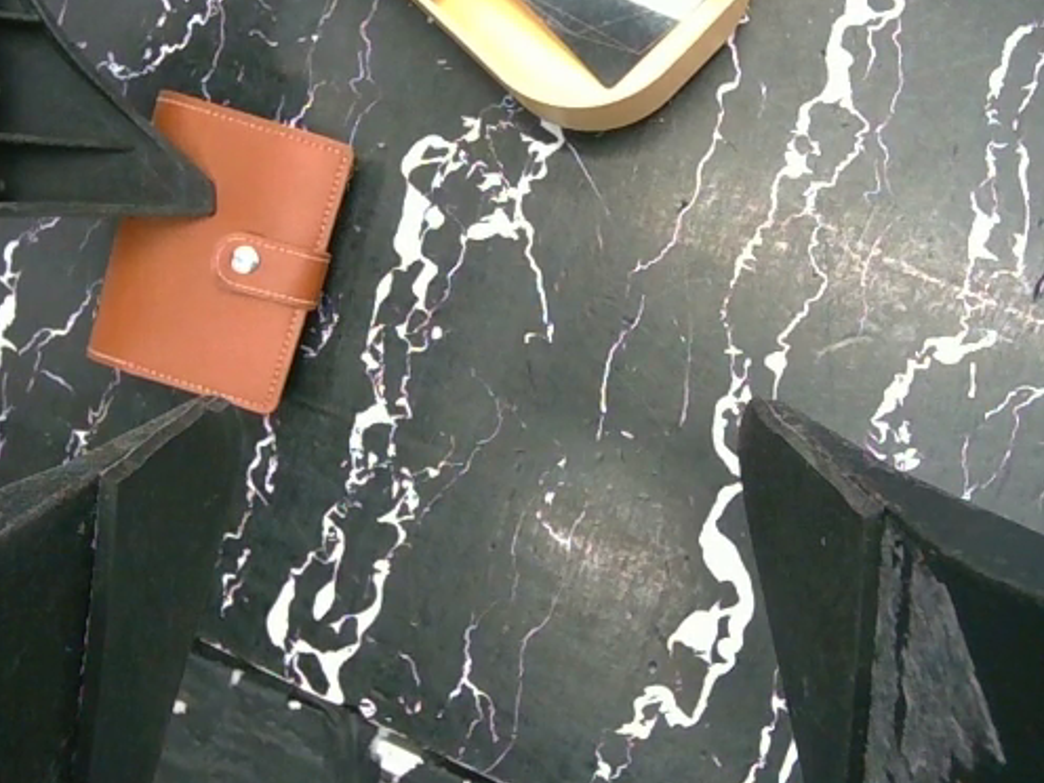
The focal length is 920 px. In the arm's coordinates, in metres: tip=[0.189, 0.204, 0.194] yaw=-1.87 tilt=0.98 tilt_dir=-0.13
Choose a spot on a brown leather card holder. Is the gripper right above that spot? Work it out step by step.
Brown leather card holder: at (217, 278)
Spot straight below the gripper: (631, 403)
Offset right in the picture ≈ -0.147 m
Offset up in the picture ≈ 0.047 m
Picture right, in the arm's axes = (cos(yaw), sin(yaw)) = (cos(-1.87), sin(-1.87)) = (-0.295, -0.956)
Picture up, in the arm's axes = (-sin(yaw), cos(yaw)) = (0.956, -0.295)
Move = offset right * picture right + offset up * picture up = -0.147 * (-0.295, -0.956) + 0.047 * (0.956, -0.295) = (0.088, 0.127) m
Target = tip + move = (0.189, 0.204) + (0.088, 0.127) = (0.277, 0.331) m
Length of the move = sqrt(0.088^2 + 0.127^2) = 0.155 m
Lined up (within 0.02 m)? 0.155 >= 0.02, so no
